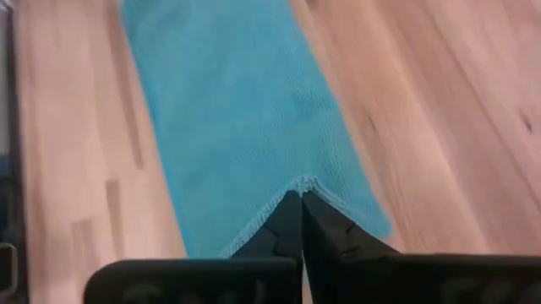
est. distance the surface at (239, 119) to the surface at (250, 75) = 4 cm
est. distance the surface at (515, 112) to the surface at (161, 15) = 30 cm
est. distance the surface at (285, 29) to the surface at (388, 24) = 8 cm
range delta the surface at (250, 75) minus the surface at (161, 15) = -4 cm
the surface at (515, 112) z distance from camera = 17 cm
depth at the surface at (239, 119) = 22 cm
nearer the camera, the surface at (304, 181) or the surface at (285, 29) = The surface at (304, 181)
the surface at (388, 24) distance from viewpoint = 20 cm
